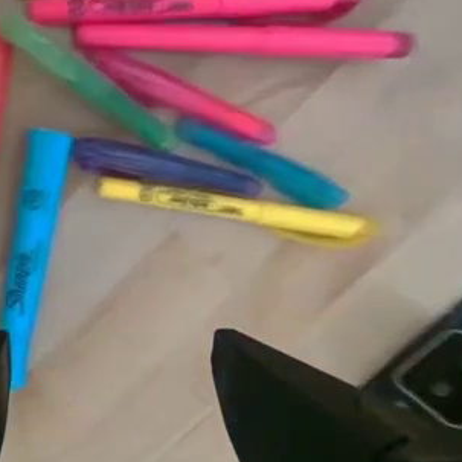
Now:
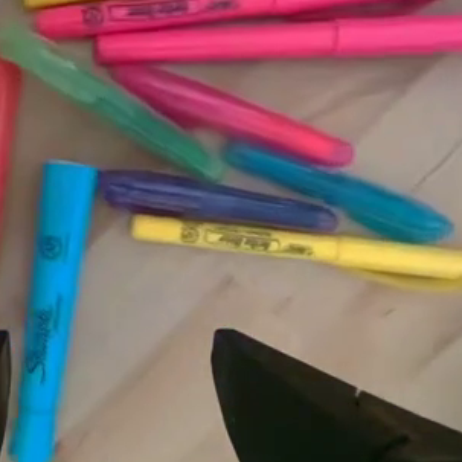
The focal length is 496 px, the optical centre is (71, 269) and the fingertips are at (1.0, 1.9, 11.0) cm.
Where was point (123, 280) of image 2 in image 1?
[90, 231]
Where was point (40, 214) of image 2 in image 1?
[24, 171]
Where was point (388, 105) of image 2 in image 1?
[304, 97]
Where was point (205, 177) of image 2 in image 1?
[160, 148]
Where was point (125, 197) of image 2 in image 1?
[97, 161]
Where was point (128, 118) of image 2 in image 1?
[103, 95]
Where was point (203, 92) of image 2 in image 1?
[162, 77]
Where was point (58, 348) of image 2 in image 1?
[35, 287]
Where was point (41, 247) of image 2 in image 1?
[25, 199]
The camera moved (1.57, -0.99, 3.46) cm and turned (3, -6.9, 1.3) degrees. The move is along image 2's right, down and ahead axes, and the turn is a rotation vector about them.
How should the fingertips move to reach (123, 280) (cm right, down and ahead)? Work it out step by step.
Same point in image 1: (90, 231)
Lens distortion: small
Corrected for the turn = (90, 231) rotated by (-3, 6.9, -1.3) degrees = (150, 256)
Shift in x = 150 - 123 = 27 px
Pixels from centre = 150 - 71 = 79 px
Depth = (focal length * move right - pixels from centre * move ahead) / shift = (496 * 1.57 - 79 * 3.46) / 27 = (778.72 - 273.34) / 27 = 505.38 / 27 = 18.7 cm
Right of the camera = (x - centre x) * depth / focal length = (123 - 71) * 18.7 / 496 = 2.0 cm
Down from the camera = (y - centre y) * depth / focal length = (280 - 269) * 18.7 / 496 = 0.4 cm
Offset = (right, down, depth) - fingertips = (2.0, 0.4, 18.7) - (1.0, 1.9, 11.0) = (1.0, -1.5, 7.7) cm
Between the fingers? no
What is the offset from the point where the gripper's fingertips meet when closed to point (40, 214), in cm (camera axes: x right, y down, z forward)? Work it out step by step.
Same point in image 1: (24, 171)
Lens distortion: small
Corrected for the turn = (24, 171) rotated by (-3, 6.9, -1.3) degrees = (82, 199)
Shift in x = 82 - 40 = 42 px
Pixels from centre = 82 - 71 = 11 px
Depth = (focal length * move right - pixels from centre * move ahead) / shift = (496 * 1.57 - 11 * 3.46) / 42 = (778.72 - 38.06) / 42 = 740.66 / 42 = 17.6 cm
Right of the camera = (x - centre x) * depth / focal length = (40 - 71) * 17.6 / 496 = -1.1 cm
Down from the camera = (y - centre y) * depth / focal length = (214 - 269) * 17.6 / 496 = -2.0 cm
Offset = (right, down, depth) - fingertips = (-1.1, -2.0, 17.6) - (1.0, 1.9, 11.0) = (-2.1, -3.9, 6.6) cm
Between the fingers? no
